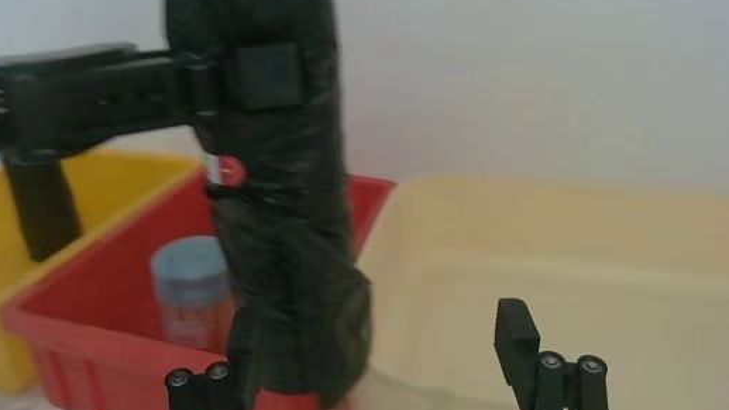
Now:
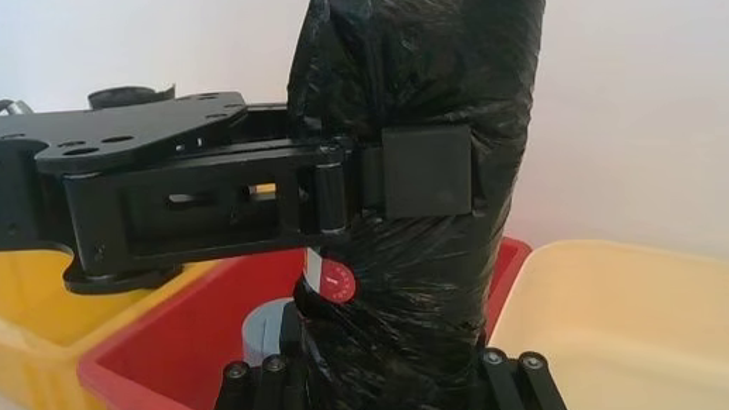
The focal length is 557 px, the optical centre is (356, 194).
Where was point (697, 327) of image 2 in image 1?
[529, 235]
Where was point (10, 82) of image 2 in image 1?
out of view
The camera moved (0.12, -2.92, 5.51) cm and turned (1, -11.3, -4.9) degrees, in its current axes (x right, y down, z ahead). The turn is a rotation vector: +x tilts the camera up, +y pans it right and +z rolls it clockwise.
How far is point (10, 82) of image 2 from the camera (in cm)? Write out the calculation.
In image 1: out of view, so can't triangulate
Depth ≈ 68.3 cm
